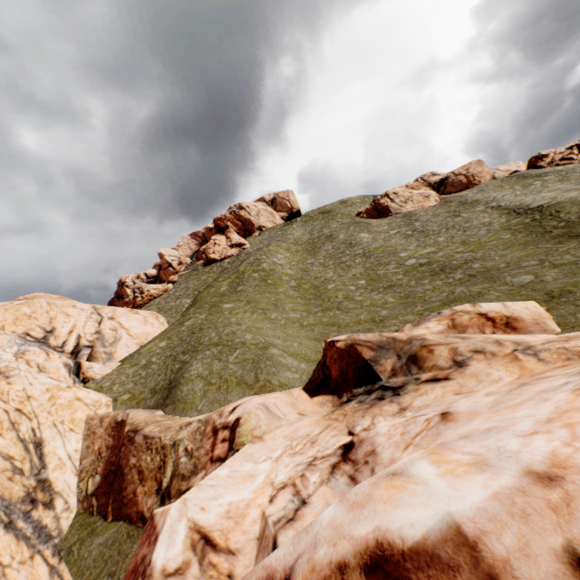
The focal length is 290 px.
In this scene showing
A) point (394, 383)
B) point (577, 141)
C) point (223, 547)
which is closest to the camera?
point (223, 547)

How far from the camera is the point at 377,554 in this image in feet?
7.29

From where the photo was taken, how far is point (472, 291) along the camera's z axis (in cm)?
2036

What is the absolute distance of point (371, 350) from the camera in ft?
41.9

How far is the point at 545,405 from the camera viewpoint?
347cm

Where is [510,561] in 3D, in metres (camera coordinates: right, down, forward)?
(1.46, 1.80, 1.92)

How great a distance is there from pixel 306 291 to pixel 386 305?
11071 mm

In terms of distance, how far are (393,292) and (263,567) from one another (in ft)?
83.4

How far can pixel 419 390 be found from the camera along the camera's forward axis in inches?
372

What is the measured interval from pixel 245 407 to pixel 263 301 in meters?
18.4

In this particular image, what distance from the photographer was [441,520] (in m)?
2.11

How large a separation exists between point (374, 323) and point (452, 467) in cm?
1959

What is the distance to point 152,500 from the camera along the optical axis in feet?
36.6

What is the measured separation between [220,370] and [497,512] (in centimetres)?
1727

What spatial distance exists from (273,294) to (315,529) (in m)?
29.6

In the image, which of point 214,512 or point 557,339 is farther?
point 557,339

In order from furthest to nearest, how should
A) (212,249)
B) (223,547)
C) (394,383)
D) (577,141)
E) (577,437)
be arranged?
(212,249) > (577,141) > (394,383) > (223,547) > (577,437)

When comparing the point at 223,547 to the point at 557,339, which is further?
the point at 557,339

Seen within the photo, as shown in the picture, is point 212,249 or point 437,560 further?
point 212,249

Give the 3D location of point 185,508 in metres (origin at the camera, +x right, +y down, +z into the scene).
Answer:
(-2.30, 4.81, 6.38)

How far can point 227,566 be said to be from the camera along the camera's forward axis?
217 inches

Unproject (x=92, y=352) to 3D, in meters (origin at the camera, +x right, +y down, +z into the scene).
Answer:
(-17.39, 5.56, 25.58)

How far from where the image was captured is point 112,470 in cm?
1370
